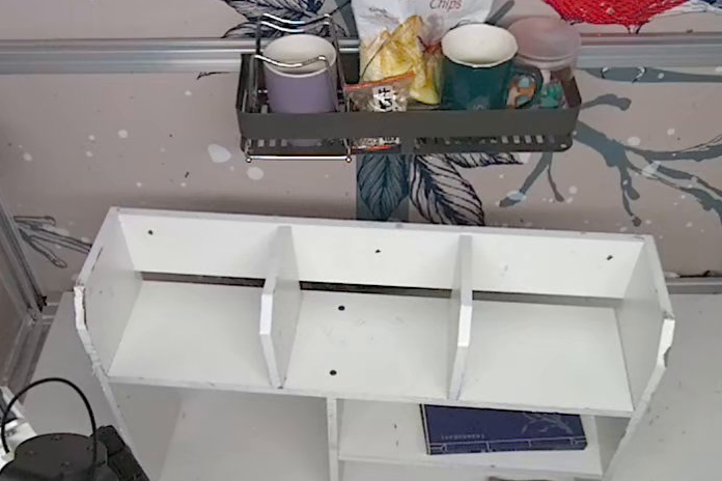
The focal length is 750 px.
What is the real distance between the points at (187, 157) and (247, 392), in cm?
46.4
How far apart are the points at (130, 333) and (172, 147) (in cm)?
36.2
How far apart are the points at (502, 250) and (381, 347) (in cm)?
16.8
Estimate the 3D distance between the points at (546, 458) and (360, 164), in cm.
52.1
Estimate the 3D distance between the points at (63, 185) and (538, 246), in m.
0.72
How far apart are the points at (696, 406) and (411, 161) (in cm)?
54.9
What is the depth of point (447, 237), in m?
0.80
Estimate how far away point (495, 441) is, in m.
0.87
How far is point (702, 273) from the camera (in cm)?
128.6
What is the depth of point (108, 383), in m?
0.82
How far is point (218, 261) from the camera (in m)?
0.86
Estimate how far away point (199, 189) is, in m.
1.14
